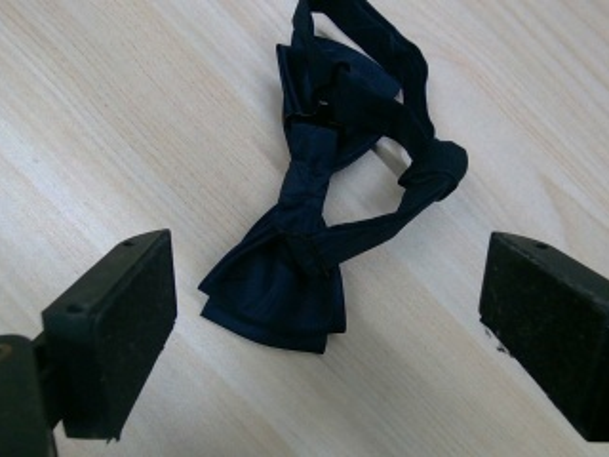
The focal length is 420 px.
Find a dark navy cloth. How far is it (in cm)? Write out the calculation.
Location: (271, 286)
Edges: (293, 349), (397, 32)
Span in pixels = √((397 - 293)² + (349 - 32)²) = 334 px
True span ≈ 13.0 cm
Depth = focal length · true span / span in pixels = 420 · 13.0 / 334 = 16.3 cm
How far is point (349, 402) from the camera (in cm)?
16.1
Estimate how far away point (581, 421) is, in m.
0.069
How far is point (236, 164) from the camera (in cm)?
16.3
